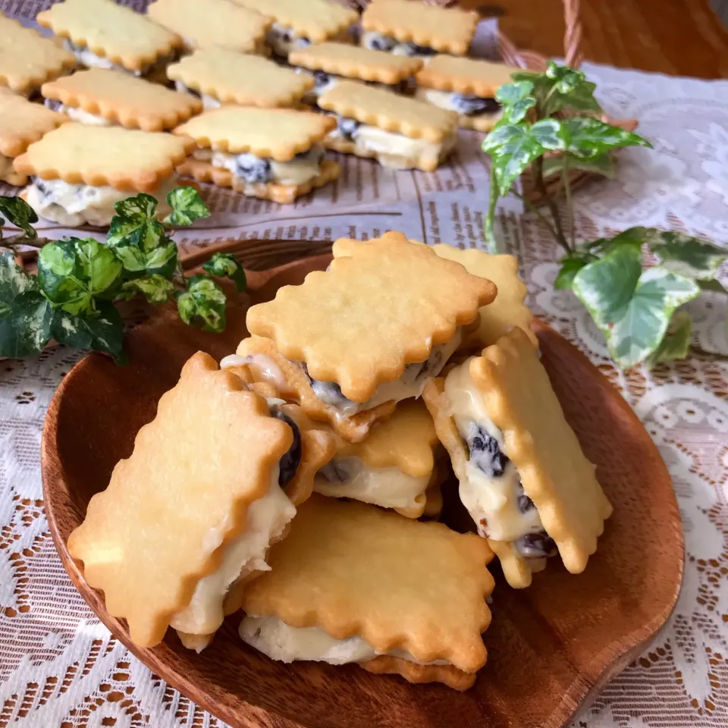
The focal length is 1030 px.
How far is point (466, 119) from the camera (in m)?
0.46
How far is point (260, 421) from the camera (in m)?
0.22
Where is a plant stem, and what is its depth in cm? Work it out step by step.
Location: (548, 201)
Endpoints: (534, 160), (566, 252)
Size in the image = √((566 - 534)² + (252 - 160)²) = 97 px
True size ≈ 3.5 cm
Depth = focal length · true size / size in the image = 1030 · 3.5 / 97 = 37.2 cm
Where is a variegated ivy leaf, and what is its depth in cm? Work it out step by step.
Location: (631, 301)
Endpoints: (600, 258), (660, 343)
Size in the image = √((660 - 600)² + (343 - 258)²) = 104 px
True size ≈ 3.2 cm
Depth = focal length · true size / size in the image = 1030 · 3.2 / 104 = 31.7 cm
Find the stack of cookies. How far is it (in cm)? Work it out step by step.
Location: (350, 471)
Endpoints: (105, 594), (546, 375)
Size in the image = √((546 - 105)² + (594 - 375)²) = 492 px
True size ≈ 11.3 cm
Depth = focal length · true size / size in the image = 1030 · 11.3 / 492 = 23.7 cm
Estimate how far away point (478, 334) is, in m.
0.27
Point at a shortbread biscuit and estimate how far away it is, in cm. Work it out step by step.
Location: (180, 498)
Endpoints: (116, 614), (243, 384)
Size in the image = √((243 - 116)² + (614 - 384)²) = 263 px
True size ≈ 5.6 cm
Depth = focal length · true size / size in the image = 1030 · 5.6 / 263 = 21.9 cm
